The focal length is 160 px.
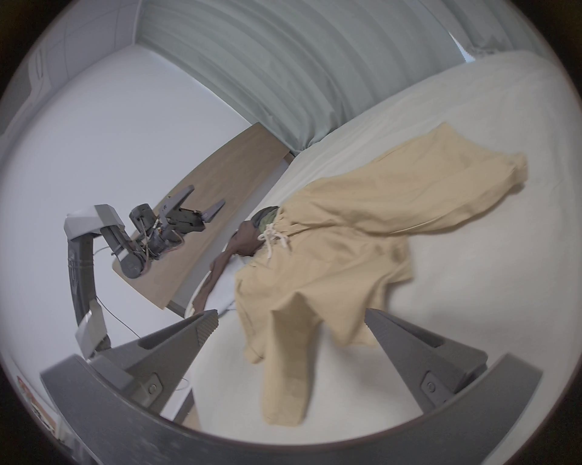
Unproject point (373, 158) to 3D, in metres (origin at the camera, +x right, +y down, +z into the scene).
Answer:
(0.195, -0.175, 0.324)

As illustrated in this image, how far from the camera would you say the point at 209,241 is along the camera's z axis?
864 mm

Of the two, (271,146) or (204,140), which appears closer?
(204,140)

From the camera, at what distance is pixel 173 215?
0.248 meters

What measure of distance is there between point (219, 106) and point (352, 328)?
167.2cm

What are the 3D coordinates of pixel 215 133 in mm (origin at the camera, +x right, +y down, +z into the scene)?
(-587, -774, 1029)

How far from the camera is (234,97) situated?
101.7 centimetres

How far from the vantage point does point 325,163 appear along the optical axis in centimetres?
57.5

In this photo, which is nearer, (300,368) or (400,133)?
(300,368)

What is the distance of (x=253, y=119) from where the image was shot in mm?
1159

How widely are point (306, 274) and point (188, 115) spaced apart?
144.8 centimetres

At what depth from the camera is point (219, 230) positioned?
0.906 meters

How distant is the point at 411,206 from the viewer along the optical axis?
13.5 cm

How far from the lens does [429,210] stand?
0.120 metres

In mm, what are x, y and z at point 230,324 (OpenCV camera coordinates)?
(-136, 207, 312)

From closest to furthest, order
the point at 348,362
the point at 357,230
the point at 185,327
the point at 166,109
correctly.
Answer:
the point at 185,327
the point at 348,362
the point at 357,230
the point at 166,109

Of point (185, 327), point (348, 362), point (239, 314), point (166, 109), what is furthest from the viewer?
point (166, 109)

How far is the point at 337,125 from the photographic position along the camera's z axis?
3.161 feet

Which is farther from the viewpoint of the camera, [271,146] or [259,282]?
[271,146]

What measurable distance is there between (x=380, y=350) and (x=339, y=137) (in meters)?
0.886

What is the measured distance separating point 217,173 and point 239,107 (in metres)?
0.703

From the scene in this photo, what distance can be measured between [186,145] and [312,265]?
121.0 cm

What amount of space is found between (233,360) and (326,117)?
1310mm
